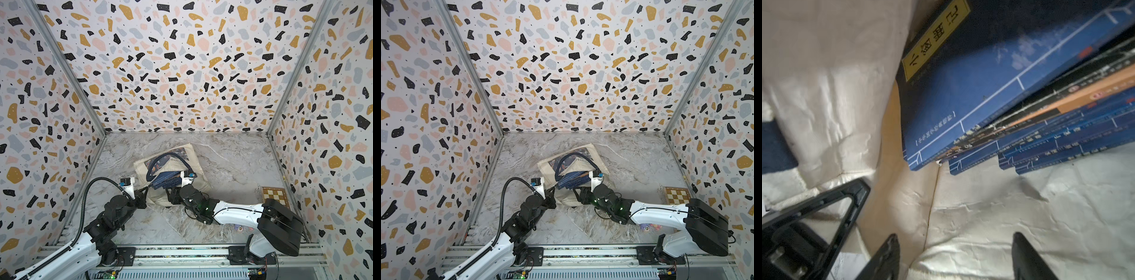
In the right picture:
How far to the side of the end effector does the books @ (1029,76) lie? 44mm to the right
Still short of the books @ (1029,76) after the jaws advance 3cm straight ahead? yes
